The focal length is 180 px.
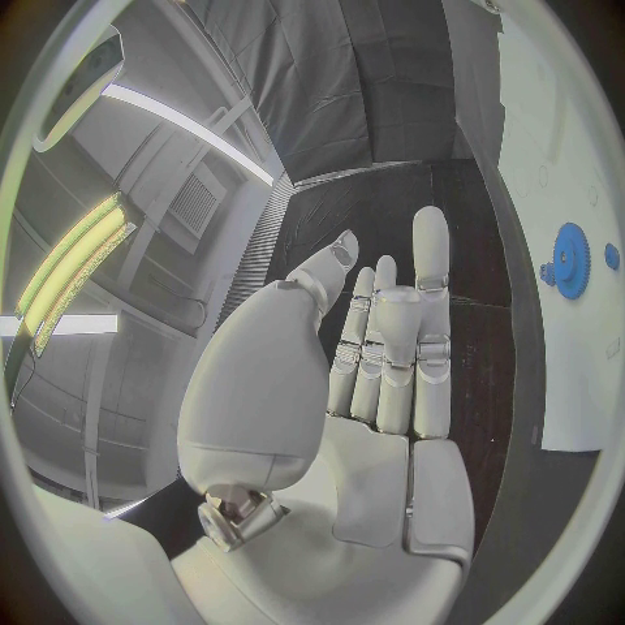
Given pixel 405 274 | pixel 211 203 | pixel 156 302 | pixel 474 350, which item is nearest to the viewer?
pixel 474 350

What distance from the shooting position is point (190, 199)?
4.556ft

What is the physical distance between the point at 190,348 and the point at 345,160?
5.836 feet

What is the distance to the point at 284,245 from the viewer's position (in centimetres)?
115.6

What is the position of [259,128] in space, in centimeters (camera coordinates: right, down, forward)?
(-74.4, -196.9, 178.5)

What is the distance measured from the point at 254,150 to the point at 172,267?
5.257 feet

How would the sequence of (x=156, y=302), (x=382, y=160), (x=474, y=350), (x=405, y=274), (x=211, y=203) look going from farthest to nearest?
(x=211, y=203)
(x=156, y=302)
(x=382, y=160)
(x=405, y=274)
(x=474, y=350)

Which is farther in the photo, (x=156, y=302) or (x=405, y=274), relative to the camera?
(x=156, y=302)

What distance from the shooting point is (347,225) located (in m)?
0.951

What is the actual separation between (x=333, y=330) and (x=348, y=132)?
3.252 ft

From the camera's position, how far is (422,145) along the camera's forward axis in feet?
2.646

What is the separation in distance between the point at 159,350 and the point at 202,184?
4.601 feet

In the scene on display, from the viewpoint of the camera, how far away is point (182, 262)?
1.432 meters

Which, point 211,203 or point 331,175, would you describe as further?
point 211,203

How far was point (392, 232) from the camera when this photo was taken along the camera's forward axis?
31.95 inches

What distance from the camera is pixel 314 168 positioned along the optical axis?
46.38 inches

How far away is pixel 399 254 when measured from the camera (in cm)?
76.2

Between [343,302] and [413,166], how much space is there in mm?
879

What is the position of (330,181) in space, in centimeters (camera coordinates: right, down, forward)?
(10.5, -78.5, 117.4)

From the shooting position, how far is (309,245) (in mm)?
1041

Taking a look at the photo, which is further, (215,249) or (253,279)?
(215,249)

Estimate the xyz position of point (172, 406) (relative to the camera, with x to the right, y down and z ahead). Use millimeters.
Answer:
(-1310, 683, 1214)

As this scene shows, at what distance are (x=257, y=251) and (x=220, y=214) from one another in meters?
0.861
